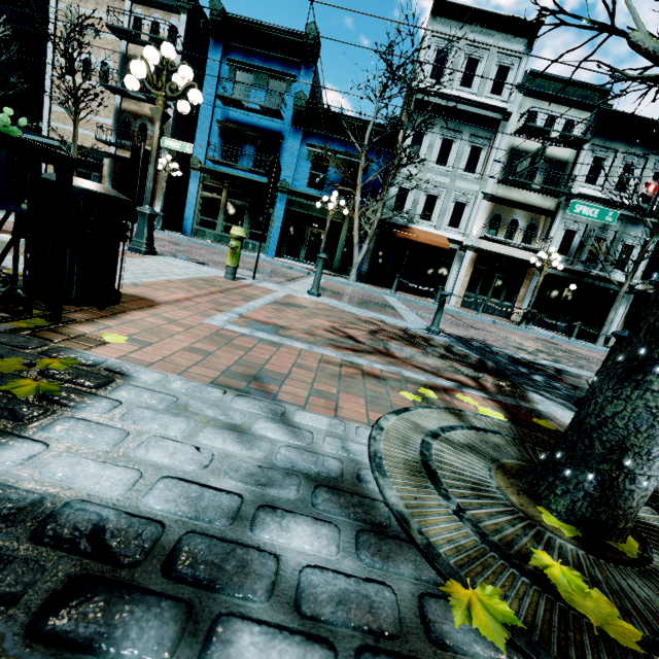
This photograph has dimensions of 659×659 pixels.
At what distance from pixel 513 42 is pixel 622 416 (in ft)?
73.8

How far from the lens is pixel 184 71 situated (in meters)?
5.73

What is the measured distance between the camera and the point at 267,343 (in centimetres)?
294

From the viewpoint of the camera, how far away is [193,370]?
2.02 m

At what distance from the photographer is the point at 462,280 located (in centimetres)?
1869

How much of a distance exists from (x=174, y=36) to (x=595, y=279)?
86.1 ft

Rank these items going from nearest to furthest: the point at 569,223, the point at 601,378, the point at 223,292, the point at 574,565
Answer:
the point at 574,565 → the point at 601,378 → the point at 223,292 → the point at 569,223

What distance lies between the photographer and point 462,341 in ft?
21.6

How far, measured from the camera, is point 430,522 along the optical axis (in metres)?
1.21

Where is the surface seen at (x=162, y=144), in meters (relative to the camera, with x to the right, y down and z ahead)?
(-3.12, -3.45, 6.15)

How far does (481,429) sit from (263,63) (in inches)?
847

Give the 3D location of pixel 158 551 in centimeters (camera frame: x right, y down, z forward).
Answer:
(-45, 58, 86)

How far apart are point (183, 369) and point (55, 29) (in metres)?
26.5

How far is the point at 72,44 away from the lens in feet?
44.9

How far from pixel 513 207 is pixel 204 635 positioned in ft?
70.5

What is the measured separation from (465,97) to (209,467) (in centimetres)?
2119

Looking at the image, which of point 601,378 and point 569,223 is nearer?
point 601,378

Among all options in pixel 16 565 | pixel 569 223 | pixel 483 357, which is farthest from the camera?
pixel 569 223

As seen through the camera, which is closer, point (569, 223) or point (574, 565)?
point (574, 565)

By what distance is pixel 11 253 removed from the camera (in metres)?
3.82

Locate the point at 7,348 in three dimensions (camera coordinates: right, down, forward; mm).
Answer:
(-1634, 97, 1673)

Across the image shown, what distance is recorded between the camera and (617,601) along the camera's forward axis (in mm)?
1070

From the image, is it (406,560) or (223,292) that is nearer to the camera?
(406,560)
